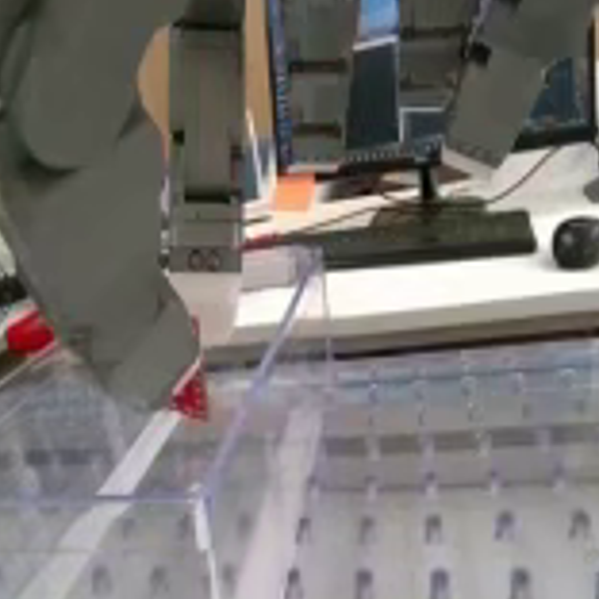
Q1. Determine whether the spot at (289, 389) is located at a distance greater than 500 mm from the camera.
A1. No.

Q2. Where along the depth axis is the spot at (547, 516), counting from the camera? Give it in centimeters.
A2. About 19.0 cm.

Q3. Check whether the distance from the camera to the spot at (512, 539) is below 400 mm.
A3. Yes.

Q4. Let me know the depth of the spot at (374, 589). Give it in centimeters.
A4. About 17.1 cm.

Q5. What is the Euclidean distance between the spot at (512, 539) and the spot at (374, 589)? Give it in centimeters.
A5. About 5.1 cm.

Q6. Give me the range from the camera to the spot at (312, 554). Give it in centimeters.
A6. About 18.9 cm.

